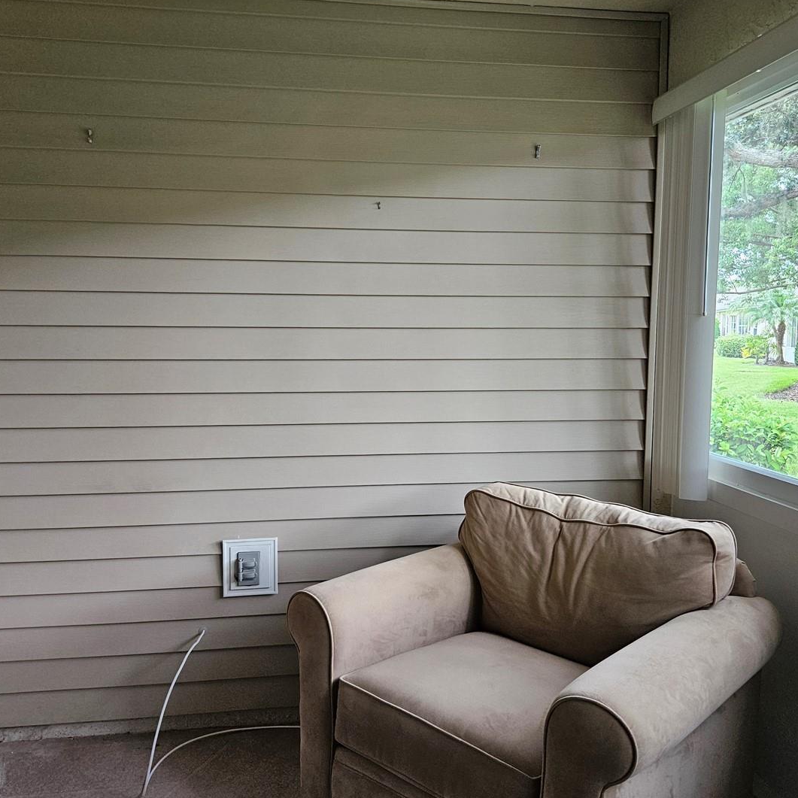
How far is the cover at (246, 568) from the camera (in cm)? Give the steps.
Endpoints: (249, 539), (249, 596)
True span: about 19.8 cm
Span in pixels = 596 - 539 = 57 px
Focal length: about 800 px
Distance = focal length * true span / span in pixels = 800 * 19.8 / 57 = 277.9 cm
